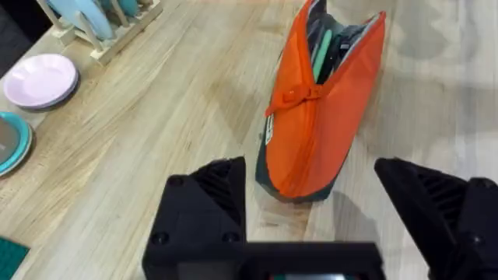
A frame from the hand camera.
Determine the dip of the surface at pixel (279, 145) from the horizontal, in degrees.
67 degrees

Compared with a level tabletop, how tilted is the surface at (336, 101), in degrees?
50 degrees

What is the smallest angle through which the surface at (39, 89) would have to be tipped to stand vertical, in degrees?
87 degrees

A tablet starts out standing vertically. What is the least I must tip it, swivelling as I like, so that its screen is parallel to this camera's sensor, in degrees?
63 degrees

